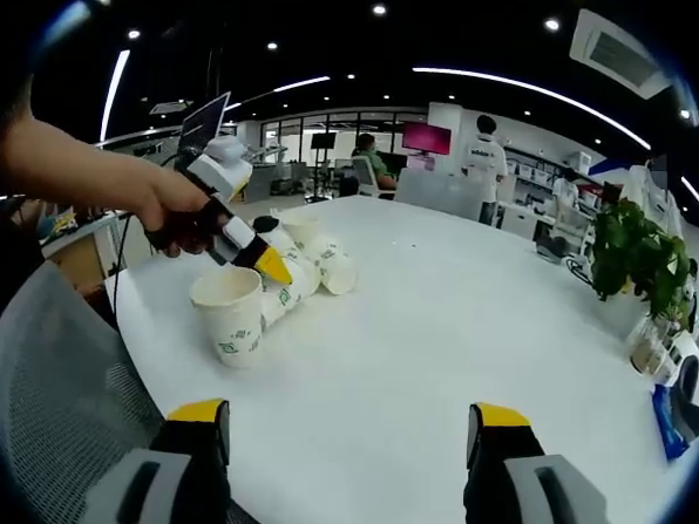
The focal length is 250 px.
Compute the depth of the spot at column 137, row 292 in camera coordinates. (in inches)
12.8
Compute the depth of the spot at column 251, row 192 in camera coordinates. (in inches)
179.7
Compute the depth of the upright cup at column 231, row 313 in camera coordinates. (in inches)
7.7
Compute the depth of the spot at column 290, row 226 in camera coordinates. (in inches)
16.7
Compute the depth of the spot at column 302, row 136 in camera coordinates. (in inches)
198.7
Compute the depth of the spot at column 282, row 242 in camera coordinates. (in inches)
14.9
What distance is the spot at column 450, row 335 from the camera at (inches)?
11.8
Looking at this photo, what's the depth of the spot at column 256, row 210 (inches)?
150.3
